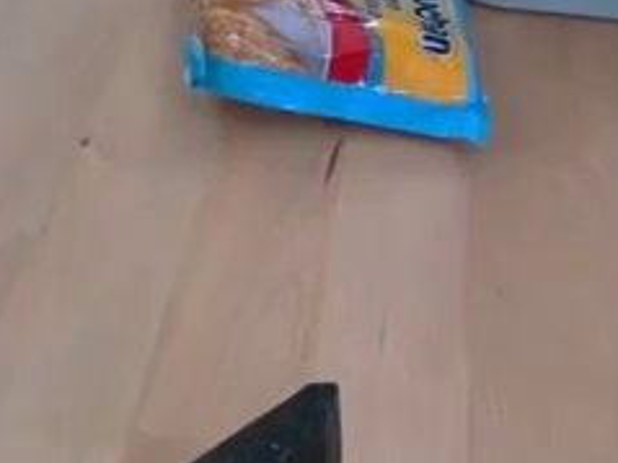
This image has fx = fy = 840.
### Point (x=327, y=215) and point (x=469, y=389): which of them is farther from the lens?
From the camera's viewpoint, the farther of point (x=327, y=215) and point (x=469, y=389) is point (x=327, y=215).

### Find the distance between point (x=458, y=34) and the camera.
The distance from the camera to point (x=458, y=34) is 335 mm.

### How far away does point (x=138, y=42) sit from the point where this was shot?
In camera coordinates, point (x=138, y=42) has a depth of 360 mm.

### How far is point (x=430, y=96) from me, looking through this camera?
The range from the camera to point (x=430, y=96) is 315 mm.

